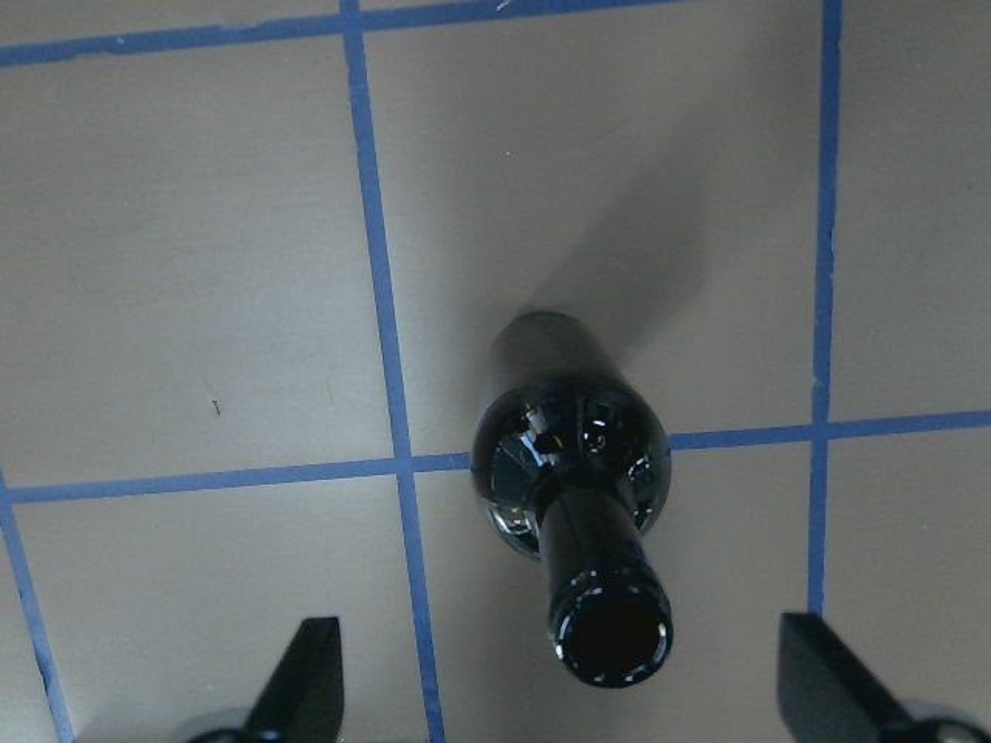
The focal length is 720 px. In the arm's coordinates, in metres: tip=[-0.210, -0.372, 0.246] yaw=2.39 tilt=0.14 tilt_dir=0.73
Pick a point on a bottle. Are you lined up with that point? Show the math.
Bottle: at (569, 452)
Where the gripper would land: (554, 624)
Gap right in the image: about 0.009 m
Gap up in the image: about 0.014 m
Image right, in the arm's axes = (cos(yaw), sin(yaw)) = (cos(2.39), sin(2.39)) = (-0.731, 0.683)
Image up, in the arm's axes = (-sin(yaw), cos(yaw)) = (-0.683, -0.731)
Move = gap right * image right + gap up * image up = 0.009 * (-0.731, 0.683) + 0.014 * (-0.683, -0.731) = (-0.016, -0.004) m
New position = tip + move = (-0.210, -0.372) + (-0.016, -0.004) = (-0.226, -0.376) m
Distance to move = sqrt((-0.016)^2 + (-0.004)^2) = 0.016 m
Lined up (within 0.02 m)? 0.016 < 0.02, so yes
